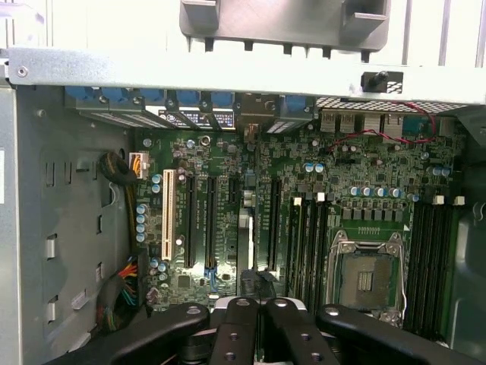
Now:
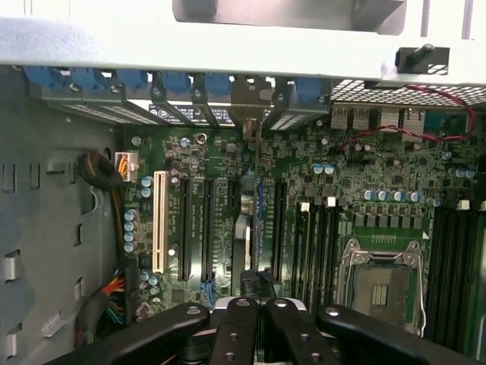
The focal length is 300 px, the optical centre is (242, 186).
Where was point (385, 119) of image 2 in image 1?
[367, 124]
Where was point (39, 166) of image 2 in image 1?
[71, 165]
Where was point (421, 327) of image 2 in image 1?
[402, 310]
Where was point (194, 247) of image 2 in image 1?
[199, 238]
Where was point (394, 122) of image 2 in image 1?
[375, 127]
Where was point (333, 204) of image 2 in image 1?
[323, 199]
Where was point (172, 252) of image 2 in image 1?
[179, 241]
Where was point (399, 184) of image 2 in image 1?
[383, 181]
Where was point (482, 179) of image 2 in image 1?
[457, 177]
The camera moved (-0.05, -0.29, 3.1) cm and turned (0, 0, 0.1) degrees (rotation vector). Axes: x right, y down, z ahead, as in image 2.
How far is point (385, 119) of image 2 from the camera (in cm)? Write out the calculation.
Same point in image 1: (367, 124)
Lens distortion: small
Without the rotation = (367, 124) rotated by (0, 0, -0.1) degrees = (367, 124)
Parallax in x = 367 - 385 = -18 px
Pixels from centre = 367 - 242 = 125 px
Depth = (focal length * move right - pixels from centre * move ahead) / parallax = (300 * (-0.05) - 125 * 3.1) / (-18) = (-15 - 387.5) / (-18) = -402.5 / (-18) = 22.4 cm
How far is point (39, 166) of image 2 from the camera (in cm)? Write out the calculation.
Same point in image 1: (71, 165)
Lens distortion: small
Without the rotation = (71, 165) rotated by (0, 0, -0.1) degrees = (71, 165)
Parallax in x = 71 - 39 = 32 px
Pixels from centre = 71 - 242 = -171 px
Depth = (focal length * move right - pixels from centre * move ahead) / parallax = (300 * (-0.05) - (-171) * 3.1) / 32 = (-15 - (-530.1)) / 32 = 515.1 / 32 = 16.1 cm
